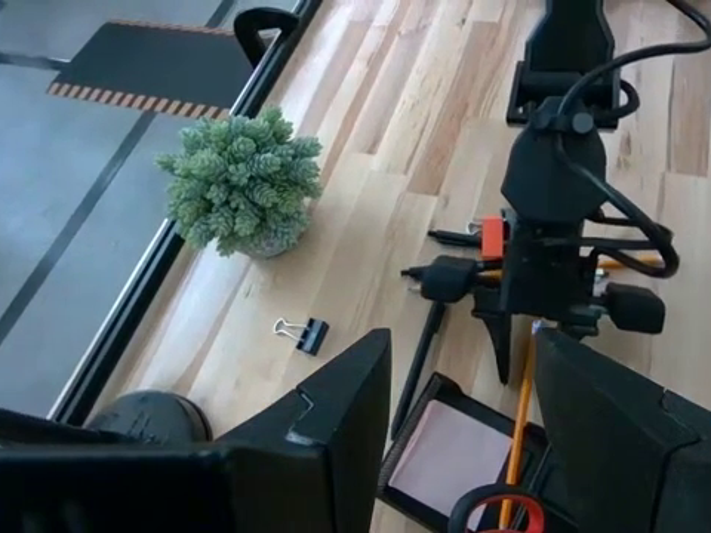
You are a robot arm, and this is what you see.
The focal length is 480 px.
1. Distance, please: fingertips to the binder clip. [cm] Tell me briefly.
37.4 centimeters, roughly.
2. Find the gripper displacement, left-right and up-down in the camera view, that aligns it with the red-handled scissors. [cm] Tell me briefly.
About 2.6 centimeters right and 14.5 centimeters down.
3. How much farther forward along the gripper's pointing direction is the red-handled scissors than the fingertips in cm? Tell me briefly.
The red-handled scissors: 10.4 centimeters.
